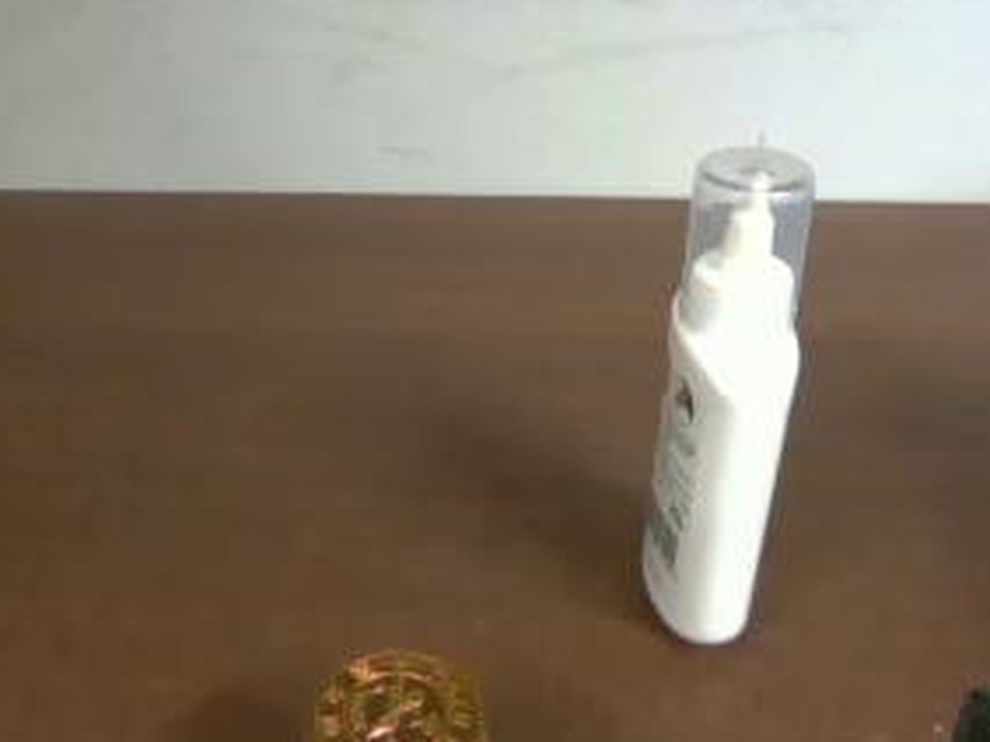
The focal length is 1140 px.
For my lab report, what is the width of the white squeeze bottle at pixel (736, 358) (centimetres)?
Answer:
3.3 cm.
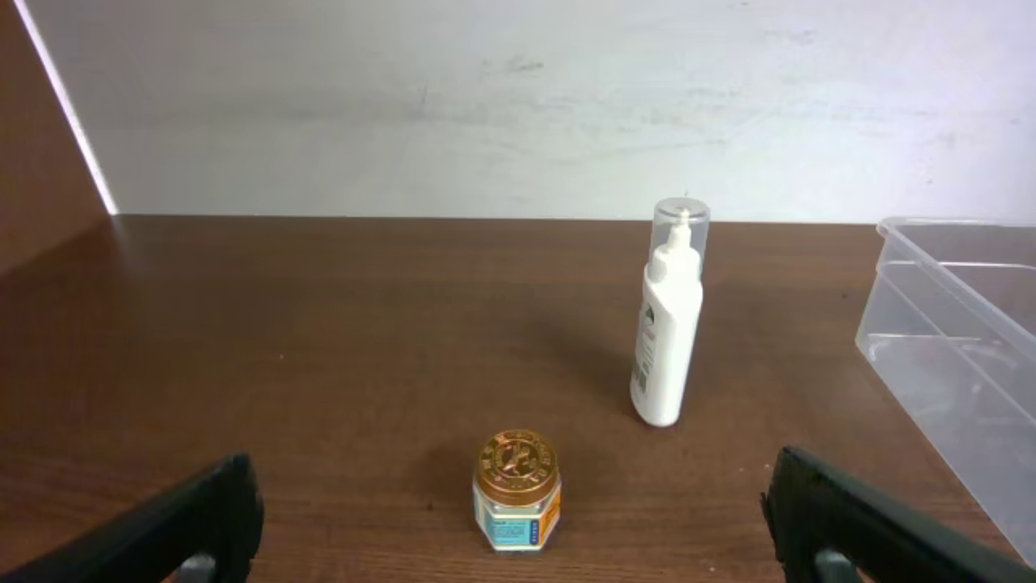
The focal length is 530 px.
For my lab report, what is the width of the small gold-lidded jar at pixel (515, 486) (centimetres)?
Answer:
4.2 cm.
